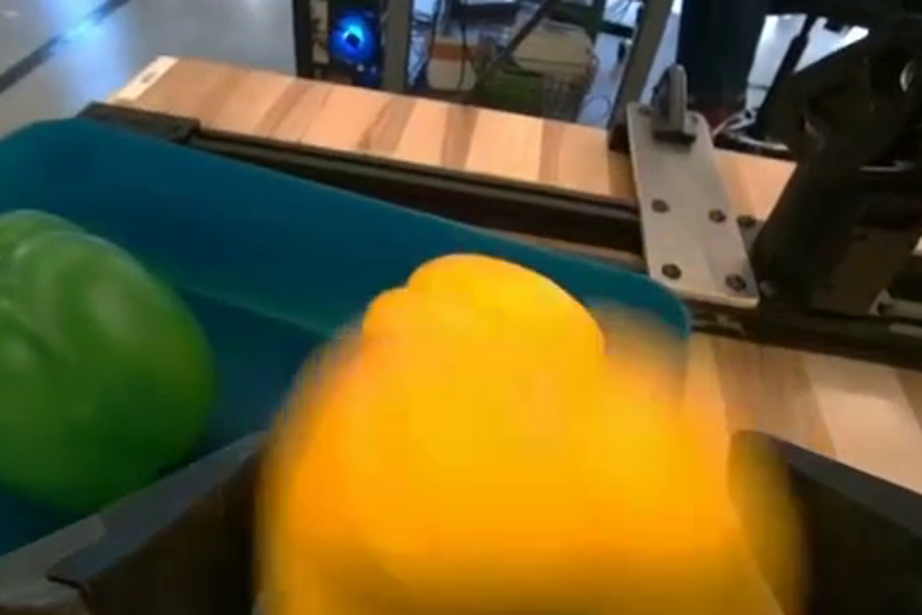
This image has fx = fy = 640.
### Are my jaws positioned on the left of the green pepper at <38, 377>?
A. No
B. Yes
A

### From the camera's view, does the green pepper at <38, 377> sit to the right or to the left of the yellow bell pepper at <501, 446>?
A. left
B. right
A

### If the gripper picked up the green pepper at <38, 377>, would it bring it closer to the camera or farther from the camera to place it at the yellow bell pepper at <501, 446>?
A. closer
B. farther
A

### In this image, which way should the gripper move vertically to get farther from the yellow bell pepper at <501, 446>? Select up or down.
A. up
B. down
B

